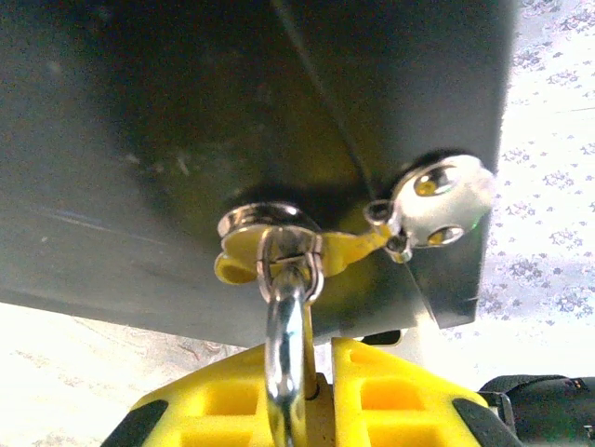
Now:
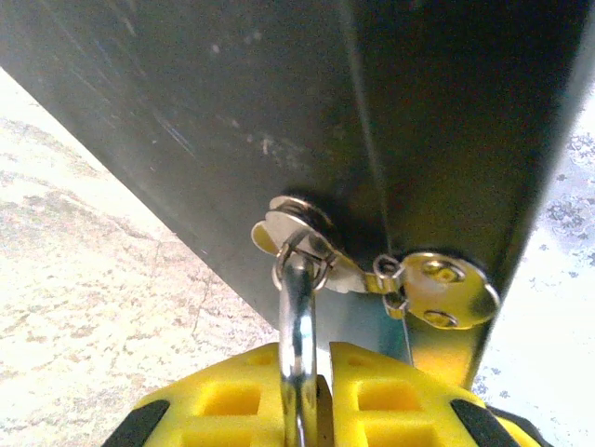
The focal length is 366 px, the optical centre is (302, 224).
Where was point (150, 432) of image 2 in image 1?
on the gripper
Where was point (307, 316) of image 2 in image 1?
moved
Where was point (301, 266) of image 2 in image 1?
moved
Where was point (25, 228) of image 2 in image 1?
out of view
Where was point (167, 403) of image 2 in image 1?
on the gripper
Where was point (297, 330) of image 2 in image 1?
moved
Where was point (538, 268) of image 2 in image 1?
[477, 354]
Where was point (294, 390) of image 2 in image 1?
moved
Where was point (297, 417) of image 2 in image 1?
moved
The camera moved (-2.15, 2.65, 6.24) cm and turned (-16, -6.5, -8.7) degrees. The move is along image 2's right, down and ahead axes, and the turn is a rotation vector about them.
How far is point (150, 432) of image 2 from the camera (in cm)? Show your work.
In image 1: it moves with the camera, so can't triangulate
Depth ≈ 5.5 cm
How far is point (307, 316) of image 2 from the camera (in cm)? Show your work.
In image 1: it moved, so can't triangulate
Depth ≈ 6.7 cm
